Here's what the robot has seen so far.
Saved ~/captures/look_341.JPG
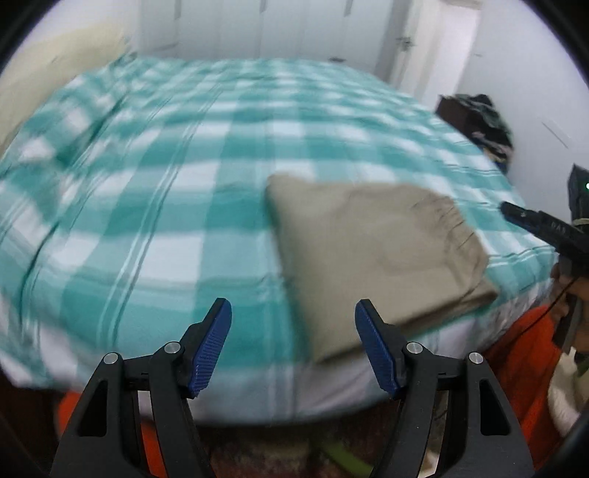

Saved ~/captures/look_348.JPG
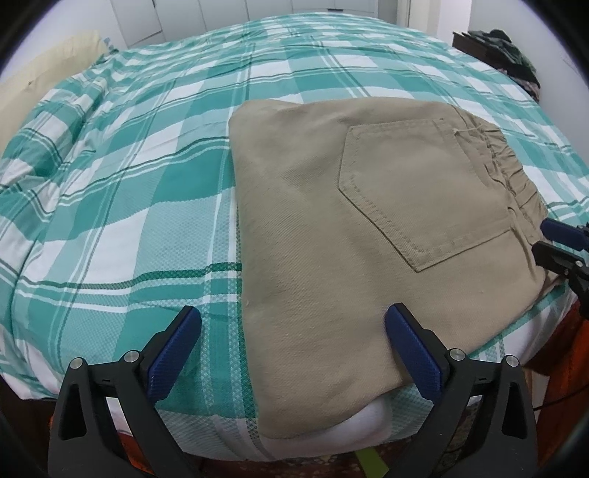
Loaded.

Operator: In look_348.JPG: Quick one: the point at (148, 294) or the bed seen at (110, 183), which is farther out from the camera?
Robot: bed seen at (110, 183)
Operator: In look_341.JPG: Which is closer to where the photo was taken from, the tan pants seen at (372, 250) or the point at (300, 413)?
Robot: point at (300, 413)
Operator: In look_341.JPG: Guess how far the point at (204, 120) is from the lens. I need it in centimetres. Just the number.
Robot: 47.8
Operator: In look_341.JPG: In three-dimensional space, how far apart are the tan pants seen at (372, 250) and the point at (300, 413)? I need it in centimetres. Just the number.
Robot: 19.5
